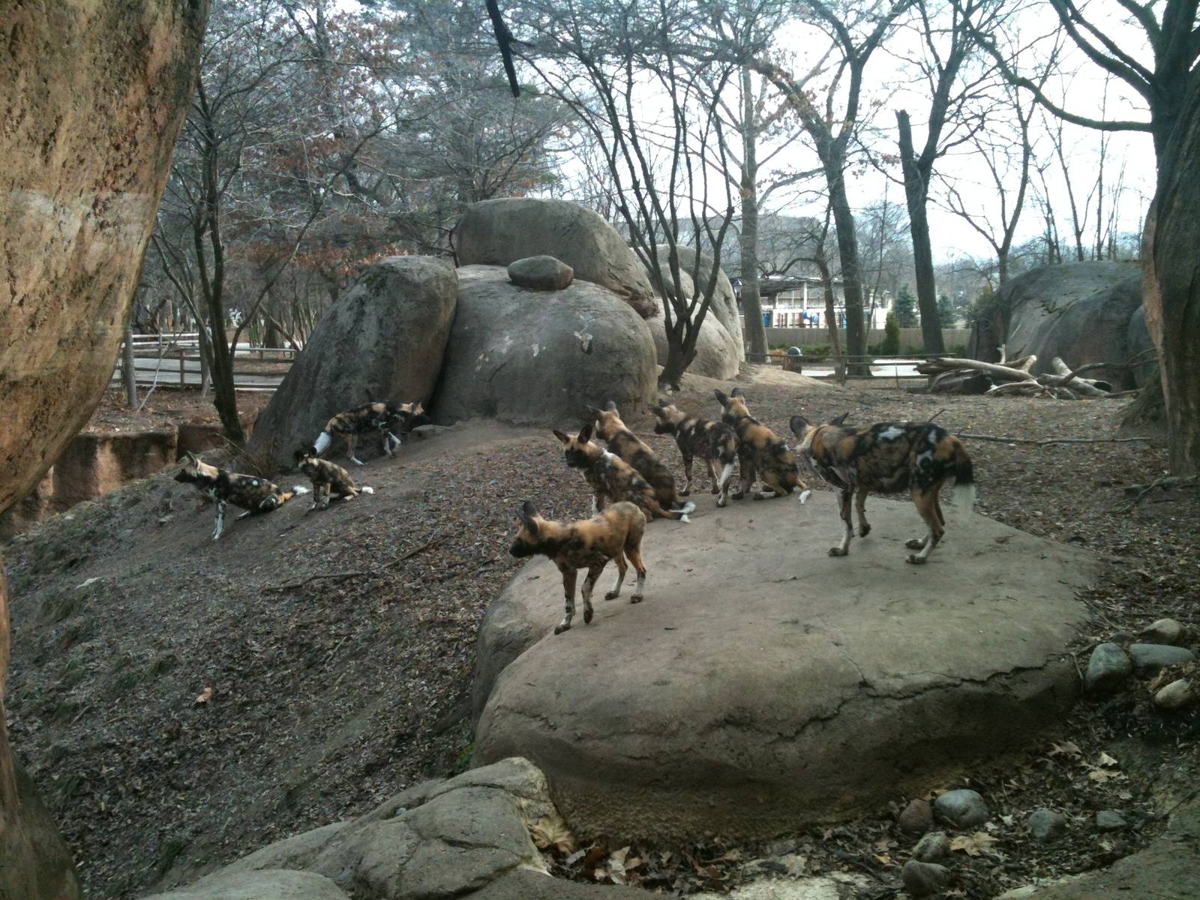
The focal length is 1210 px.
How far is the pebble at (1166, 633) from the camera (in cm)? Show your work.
Edge pixels: (1143, 629), (1188, 635)
Physical size ≈ 22.5 cm
Size in the image = √((1188 - 1143)² + (635 - 629)²) = 45 px
Distance = focal length × physical size / size in the image = 1210 × 22.5 / 45 = 605.0 cm
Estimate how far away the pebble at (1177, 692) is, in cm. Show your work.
Edge pixels: (1155, 707), (1192, 687)
Physical size ≈ 17.2 cm
Size in the image = √((1192 - 1155)² + (707 - 687)²) = 42 px
Distance = focal length × physical size / size in the image = 1210 × 17.2 / 42 = 495.5 cm
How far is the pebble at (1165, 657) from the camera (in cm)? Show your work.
Edge pixels: (1130, 658), (1194, 658)
Physical size ≈ 30.4 cm
Size in the image = 1194 - 1130 = 64 px
Distance = focal length × physical size / size in the image = 1210 × 30.4 / 64 = 574.8 cm
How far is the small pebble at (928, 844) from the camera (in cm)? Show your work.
Edge pixels: (913, 849), (950, 849)
Physical size ≈ 12.3 cm
Size in the image = 950 - 913 = 37 px
Distance = focal length × physical size / size in the image = 1210 × 12.3 / 37 = 402.2 cm
